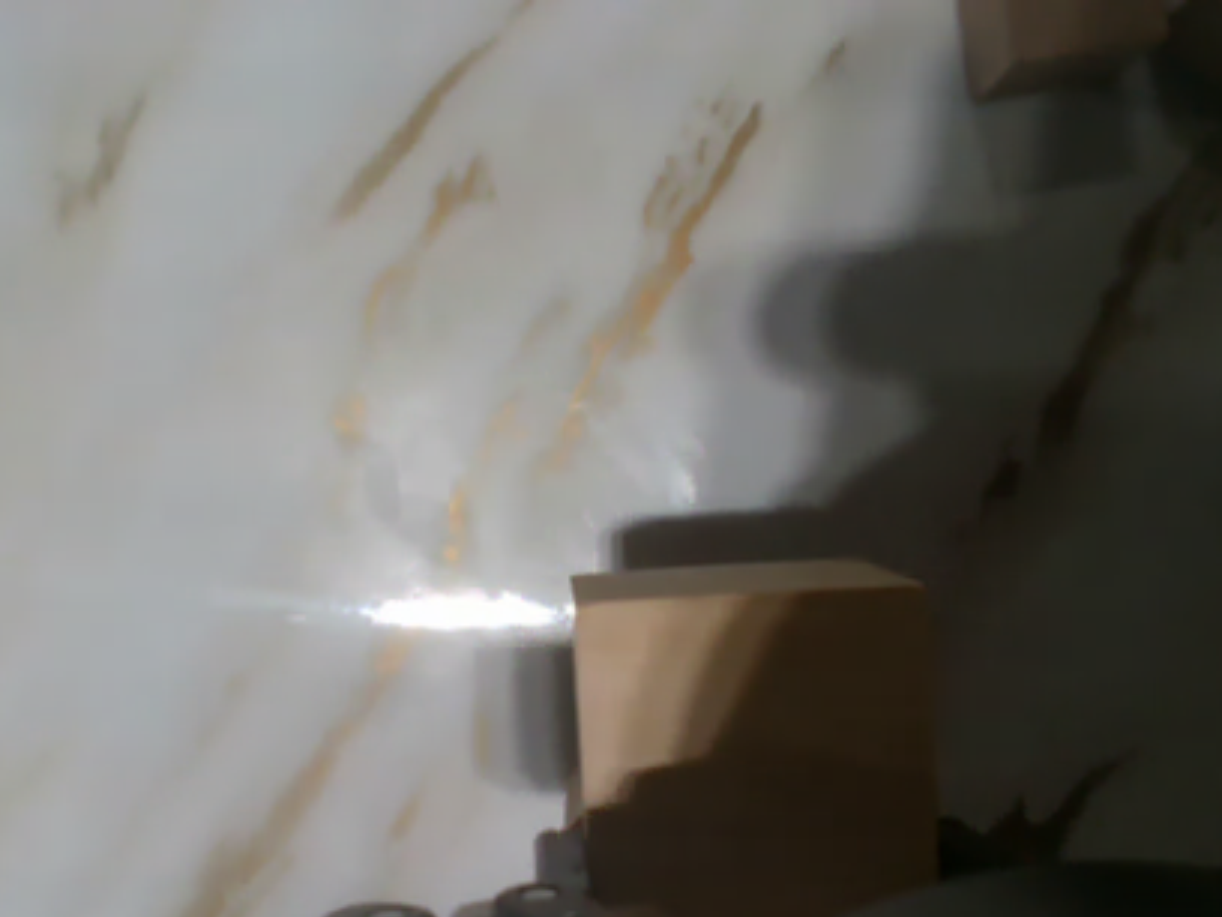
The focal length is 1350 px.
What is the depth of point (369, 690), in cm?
30.1
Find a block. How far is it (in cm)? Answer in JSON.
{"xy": [1046, 55], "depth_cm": 25.5}
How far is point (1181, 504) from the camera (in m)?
0.287
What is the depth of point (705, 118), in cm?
28.9
